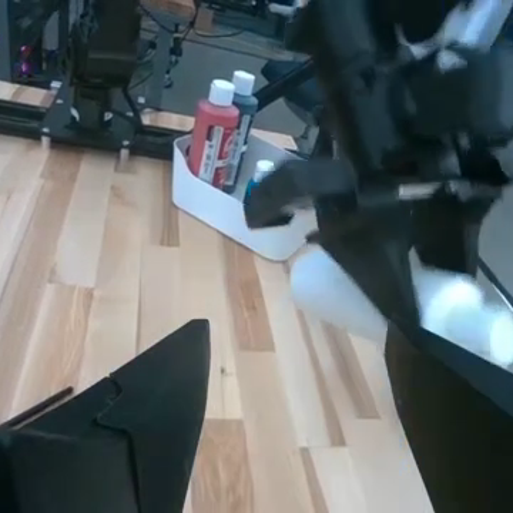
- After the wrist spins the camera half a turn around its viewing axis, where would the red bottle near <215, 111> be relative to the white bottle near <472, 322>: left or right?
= right
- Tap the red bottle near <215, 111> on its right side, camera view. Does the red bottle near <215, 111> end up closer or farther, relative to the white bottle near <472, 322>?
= farther
